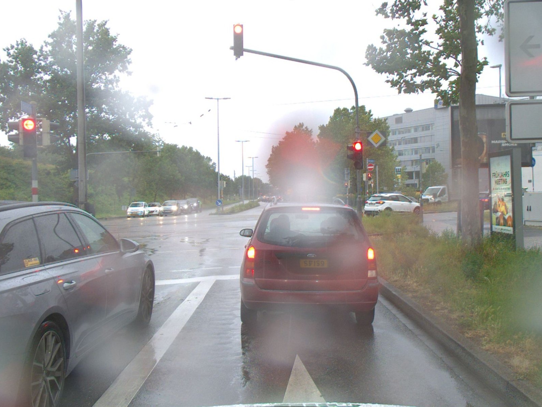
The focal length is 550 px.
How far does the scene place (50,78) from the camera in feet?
212

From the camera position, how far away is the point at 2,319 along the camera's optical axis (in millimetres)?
3099

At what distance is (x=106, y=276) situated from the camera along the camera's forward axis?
190 inches

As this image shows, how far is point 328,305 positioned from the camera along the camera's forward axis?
6.06 meters

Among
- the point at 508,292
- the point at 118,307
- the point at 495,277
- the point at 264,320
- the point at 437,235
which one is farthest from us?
the point at 437,235

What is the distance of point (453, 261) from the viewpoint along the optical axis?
10.2 m

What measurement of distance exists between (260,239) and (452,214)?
2.64 metres

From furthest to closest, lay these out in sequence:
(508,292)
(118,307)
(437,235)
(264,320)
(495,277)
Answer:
1. (437,235)
2. (495,277)
3. (508,292)
4. (264,320)
5. (118,307)

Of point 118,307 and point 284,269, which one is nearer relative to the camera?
point 118,307

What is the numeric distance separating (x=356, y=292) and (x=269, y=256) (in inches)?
40.8

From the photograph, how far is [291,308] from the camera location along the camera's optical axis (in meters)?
6.06

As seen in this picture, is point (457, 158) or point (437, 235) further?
point (437, 235)

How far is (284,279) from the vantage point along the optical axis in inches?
239

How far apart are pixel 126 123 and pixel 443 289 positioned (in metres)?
60.2

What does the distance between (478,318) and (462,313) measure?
1.87 ft

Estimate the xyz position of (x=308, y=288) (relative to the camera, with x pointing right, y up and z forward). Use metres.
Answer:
(0.41, -0.89, 6.04)

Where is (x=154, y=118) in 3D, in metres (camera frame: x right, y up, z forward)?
(-13.85, 9.64, 65.38)

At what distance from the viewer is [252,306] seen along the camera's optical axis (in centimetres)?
607

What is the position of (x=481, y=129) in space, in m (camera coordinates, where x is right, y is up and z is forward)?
(2.71, 0.91, 6.93)

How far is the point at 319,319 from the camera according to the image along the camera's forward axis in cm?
603

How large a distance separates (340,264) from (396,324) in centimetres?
89

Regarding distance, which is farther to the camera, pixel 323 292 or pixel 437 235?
pixel 437 235

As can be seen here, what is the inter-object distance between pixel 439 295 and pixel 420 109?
2.56 m
